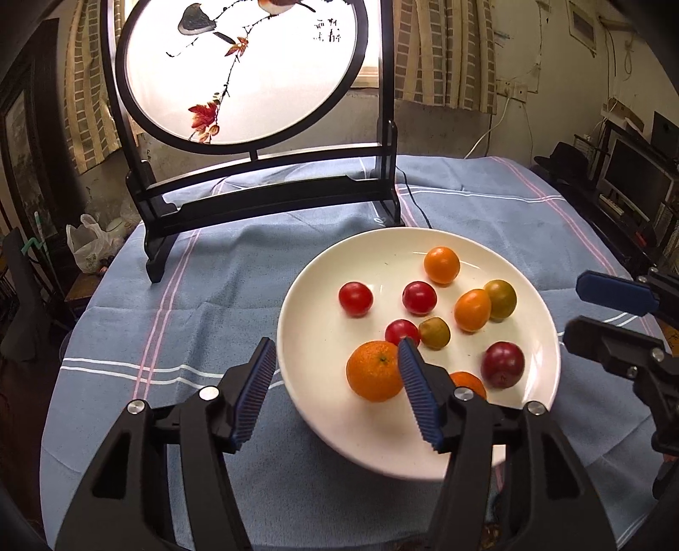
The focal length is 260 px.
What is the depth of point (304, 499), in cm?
13.3
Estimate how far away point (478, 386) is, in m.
0.150
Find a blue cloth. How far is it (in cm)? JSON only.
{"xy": [201, 322], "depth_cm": 23.6}
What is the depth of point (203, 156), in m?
0.890
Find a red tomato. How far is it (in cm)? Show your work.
Location: (354, 295)
Endpoints: (343, 285), (367, 310)
Size in pixels = √((367 − 343)² + (310 − 285)²) = 35 px
Actual size ≈ 3.1 cm
Depth = focal length × actual size ÷ size in pixels = 260 × 3.1 ÷ 35 = 23.0 cm
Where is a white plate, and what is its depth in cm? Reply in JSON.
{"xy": [380, 437], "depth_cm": 15.9}
